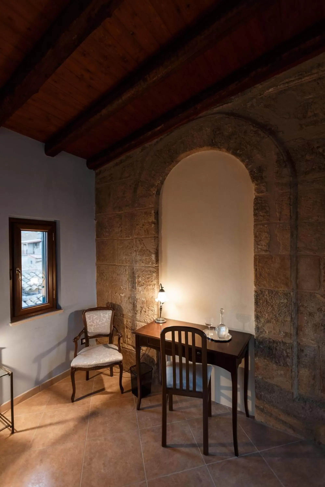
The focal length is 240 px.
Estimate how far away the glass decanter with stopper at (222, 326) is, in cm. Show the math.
Endpoints: (220, 308), (226, 337)
Physical size ≈ 28.4 cm
Apparent size = √((226 − 220)² + (337 − 308)²) = 30 px
Depth = focal length × physical size ÷ apparent size = 240 × 28.4 ÷ 30 = 227.2 cm
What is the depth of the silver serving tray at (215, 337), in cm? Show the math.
Endpoints: (203, 331), (231, 339)
Physical size ≈ 27.6 cm
Apparent size = √((231 − 203)² + (339 − 331)²) = 29 px
Depth = focal length × physical size ÷ apparent size = 240 × 27.6 ÷ 29 = 228.4 cm
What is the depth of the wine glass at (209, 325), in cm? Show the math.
Endpoints: (212, 318), (208, 335)
Physical size ≈ 18.5 cm
Apparent size = √((212 − 208)² + (335 − 318)²) = 17 px
Depth = focal length × physical size ÷ apparent size = 240 × 18.5 ÷ 17 = 261.2 cm
